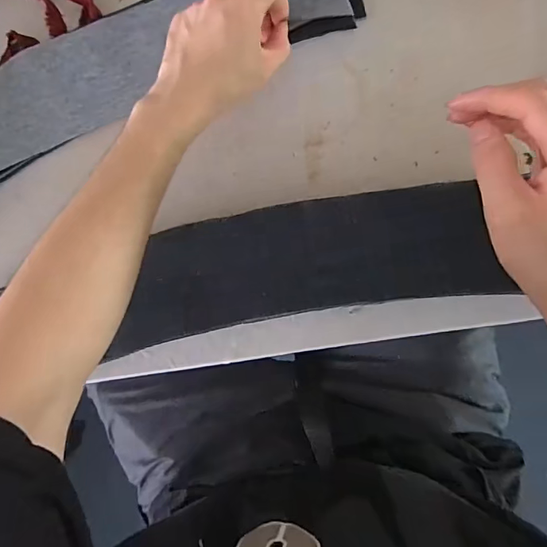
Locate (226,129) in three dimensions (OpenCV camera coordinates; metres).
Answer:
(-0.043, -0.131, 0.379)

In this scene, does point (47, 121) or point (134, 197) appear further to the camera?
point (47, 121)

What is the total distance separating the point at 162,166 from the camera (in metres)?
0.272

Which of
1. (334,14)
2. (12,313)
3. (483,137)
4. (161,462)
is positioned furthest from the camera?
(161,462)

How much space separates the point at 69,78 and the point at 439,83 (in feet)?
1.051

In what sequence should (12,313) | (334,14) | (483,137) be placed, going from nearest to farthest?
1. (12,313)
2. (483,137)
3. (334,14)

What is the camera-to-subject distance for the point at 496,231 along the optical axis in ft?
0.867

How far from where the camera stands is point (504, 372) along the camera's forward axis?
0.494 metres

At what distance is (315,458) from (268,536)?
3.36 inches

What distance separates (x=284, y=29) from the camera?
0.331 m

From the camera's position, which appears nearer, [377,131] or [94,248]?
[94,248]

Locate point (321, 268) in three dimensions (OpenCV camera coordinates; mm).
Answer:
(36, -7, 361)

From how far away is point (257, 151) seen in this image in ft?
1.257

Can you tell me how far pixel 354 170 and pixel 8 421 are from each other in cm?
30.6

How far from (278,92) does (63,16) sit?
211 millimetres

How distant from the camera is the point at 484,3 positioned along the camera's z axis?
0.354 meters

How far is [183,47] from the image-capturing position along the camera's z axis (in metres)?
0.289

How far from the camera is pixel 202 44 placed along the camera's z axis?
283 mm

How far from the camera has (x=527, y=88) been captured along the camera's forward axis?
0.797 feet

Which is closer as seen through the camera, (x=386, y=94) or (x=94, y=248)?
(x=94, y=248)

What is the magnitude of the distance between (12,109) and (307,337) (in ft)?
1.111

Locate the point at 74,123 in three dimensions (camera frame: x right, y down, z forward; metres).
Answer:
(-0.183, -0.138, 0.368)

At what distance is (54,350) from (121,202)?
0.094 meters
